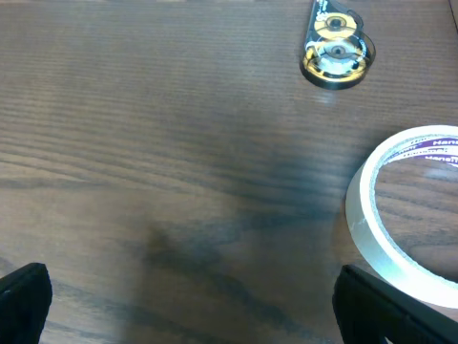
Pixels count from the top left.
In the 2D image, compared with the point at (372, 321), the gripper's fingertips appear higher.
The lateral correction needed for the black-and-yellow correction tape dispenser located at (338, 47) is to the right.
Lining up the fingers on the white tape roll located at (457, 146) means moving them 15 cm right and 1 cm up.
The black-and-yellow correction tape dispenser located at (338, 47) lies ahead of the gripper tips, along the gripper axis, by 16 cm.
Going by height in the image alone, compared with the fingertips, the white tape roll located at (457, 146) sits higher.
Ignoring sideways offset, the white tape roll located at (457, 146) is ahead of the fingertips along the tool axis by 9 cm.
